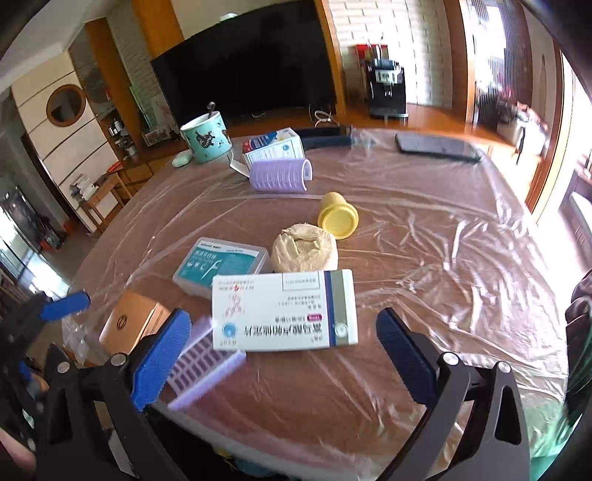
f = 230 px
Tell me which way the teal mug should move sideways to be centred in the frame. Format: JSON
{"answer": "right"}
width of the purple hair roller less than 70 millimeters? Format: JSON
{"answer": true}
